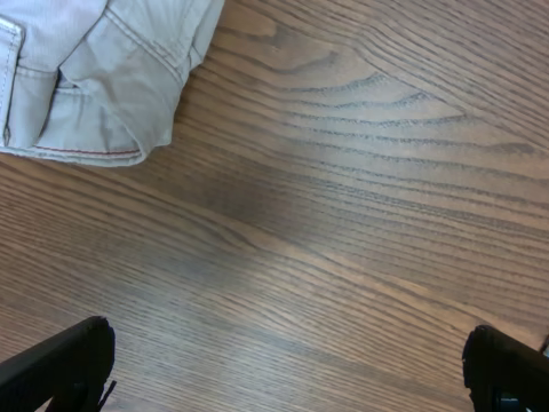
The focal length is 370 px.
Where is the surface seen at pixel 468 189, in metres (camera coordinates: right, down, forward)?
(0.132, -0.011, 0.246)

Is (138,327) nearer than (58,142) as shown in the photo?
No

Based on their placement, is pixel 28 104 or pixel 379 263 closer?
pixel 28 104

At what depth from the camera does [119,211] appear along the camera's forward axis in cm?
24.4

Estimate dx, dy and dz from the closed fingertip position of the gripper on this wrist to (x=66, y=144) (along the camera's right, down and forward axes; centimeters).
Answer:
(-10.6, -6.4, 9.3)

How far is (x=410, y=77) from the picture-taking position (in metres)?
0.228

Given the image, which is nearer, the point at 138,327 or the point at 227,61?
the point at 227,61

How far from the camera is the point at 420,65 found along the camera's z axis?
22.7 centimetres

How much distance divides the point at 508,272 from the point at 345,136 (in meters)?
0.157

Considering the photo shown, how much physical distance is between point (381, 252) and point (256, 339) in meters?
0.109

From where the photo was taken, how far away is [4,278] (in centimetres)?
25.4

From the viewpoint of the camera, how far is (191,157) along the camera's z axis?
237 millimetres

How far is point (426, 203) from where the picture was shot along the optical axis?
0.247 metres

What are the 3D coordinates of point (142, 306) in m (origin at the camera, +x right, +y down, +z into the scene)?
(-0.091, 0.069, 0.260)

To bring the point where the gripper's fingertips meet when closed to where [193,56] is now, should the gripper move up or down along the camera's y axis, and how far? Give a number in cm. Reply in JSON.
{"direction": "up", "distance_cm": 10.9}

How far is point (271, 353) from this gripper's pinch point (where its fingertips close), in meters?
0.191

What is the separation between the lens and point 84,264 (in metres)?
0.253

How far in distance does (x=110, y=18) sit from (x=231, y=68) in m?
0.073

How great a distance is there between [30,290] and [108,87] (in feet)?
0.538

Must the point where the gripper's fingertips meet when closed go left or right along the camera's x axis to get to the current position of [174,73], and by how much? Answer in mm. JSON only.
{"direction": "left", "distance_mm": 53}

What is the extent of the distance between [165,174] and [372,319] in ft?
0.578

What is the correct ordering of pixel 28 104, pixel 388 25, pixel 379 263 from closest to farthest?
pixel 28 104 < pixel 388 25 < pixel 379 263

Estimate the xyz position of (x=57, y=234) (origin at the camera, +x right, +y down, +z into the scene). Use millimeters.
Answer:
(-141, 18, 247)

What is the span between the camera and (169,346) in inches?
10.56

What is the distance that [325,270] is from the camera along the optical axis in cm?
25.7

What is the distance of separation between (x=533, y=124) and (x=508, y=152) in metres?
0.024

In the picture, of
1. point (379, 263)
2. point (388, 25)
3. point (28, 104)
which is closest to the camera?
point (28, 104)
